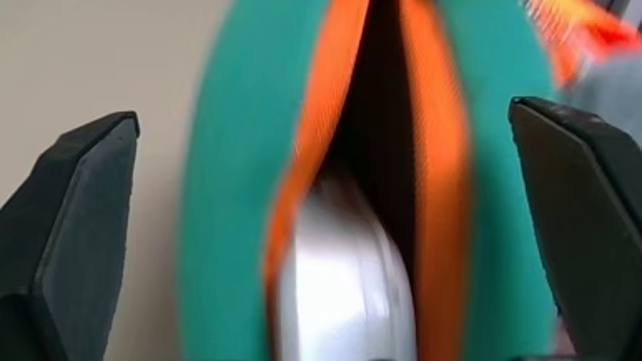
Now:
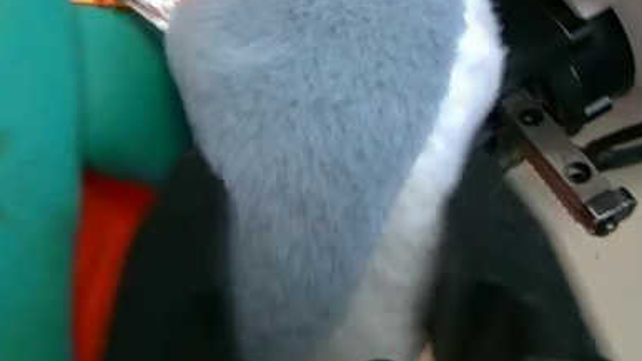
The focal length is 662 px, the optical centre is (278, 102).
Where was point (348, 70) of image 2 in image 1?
out of view
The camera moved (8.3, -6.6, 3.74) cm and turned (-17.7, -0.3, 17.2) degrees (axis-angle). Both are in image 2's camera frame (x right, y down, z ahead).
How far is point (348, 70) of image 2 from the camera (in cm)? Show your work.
Match in image 1: out of view, so can't triangulate
Depth by eye ~ 9.4 cm
